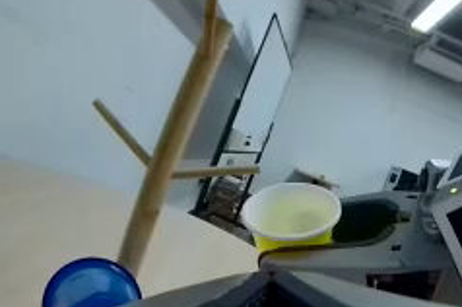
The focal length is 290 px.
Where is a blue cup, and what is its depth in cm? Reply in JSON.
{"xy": [90, 284], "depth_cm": 16.1}
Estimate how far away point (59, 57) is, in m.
0.71
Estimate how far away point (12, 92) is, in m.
0.59
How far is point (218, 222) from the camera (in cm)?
277.0
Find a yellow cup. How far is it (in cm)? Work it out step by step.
Position in the image: (280, 216)
Edge pixels: (241, 220), (340, 210)
Apparent size = sqrt((340 - 241)**2 + (220 - 210)**2) = 100 px
Actual size ~ 7.2 cm
Depth = focal length * actual size / apparent size = 290 * 7.2 / 100 = 20.9 cm
